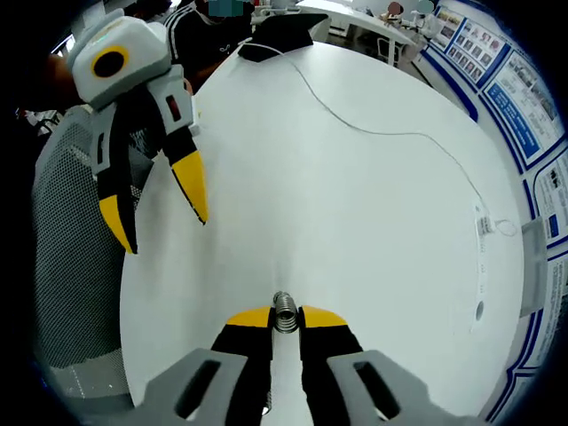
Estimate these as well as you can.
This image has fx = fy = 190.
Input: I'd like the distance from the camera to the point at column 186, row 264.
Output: 0.173 meters.
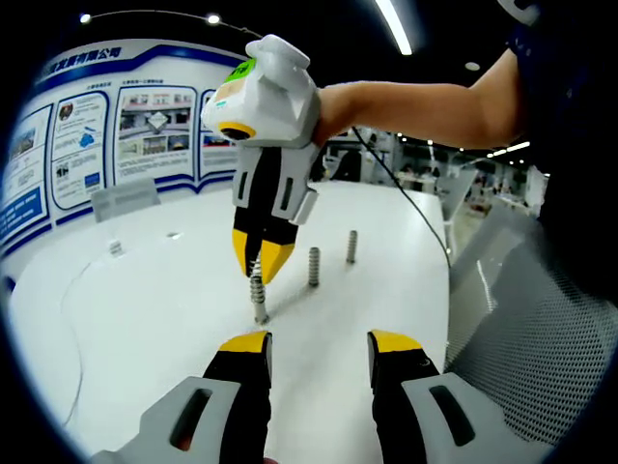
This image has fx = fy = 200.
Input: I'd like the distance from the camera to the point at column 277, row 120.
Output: 0.112 meters.
